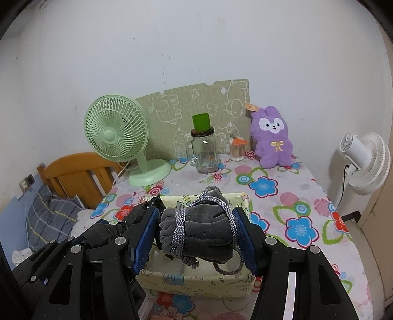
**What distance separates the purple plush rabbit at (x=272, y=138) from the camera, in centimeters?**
45 centimeters

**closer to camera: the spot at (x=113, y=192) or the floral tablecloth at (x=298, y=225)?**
the floral tablecloth at (x=298, y=225)

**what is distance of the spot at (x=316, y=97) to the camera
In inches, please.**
18 inches

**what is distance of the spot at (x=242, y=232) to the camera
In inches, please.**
3 inches

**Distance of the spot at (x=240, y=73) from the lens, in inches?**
19 inches

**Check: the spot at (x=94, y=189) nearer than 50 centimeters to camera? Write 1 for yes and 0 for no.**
0

